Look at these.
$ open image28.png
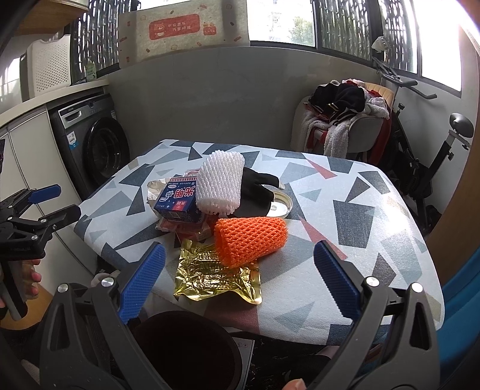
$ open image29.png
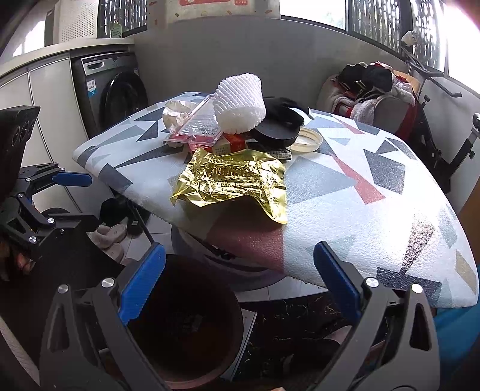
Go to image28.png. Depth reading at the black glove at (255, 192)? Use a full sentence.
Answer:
The distance from the camera to the black glove at (255, 192) is 34.3 cm.
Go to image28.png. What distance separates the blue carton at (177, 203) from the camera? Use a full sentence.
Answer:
Seen from the camera, the blue carton at (177, 203) lies at a depth of 30.9 cm.
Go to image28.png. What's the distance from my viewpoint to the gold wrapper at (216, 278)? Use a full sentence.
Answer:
Relative to the camera, the gold wrapper at (216, 278) sits at a depth of 24.9 cm.
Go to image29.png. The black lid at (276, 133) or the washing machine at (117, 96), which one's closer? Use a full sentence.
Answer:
The nearer to the camera, of the washing machine at (117, 96) and the black lid at (276, 133), is the black lid.
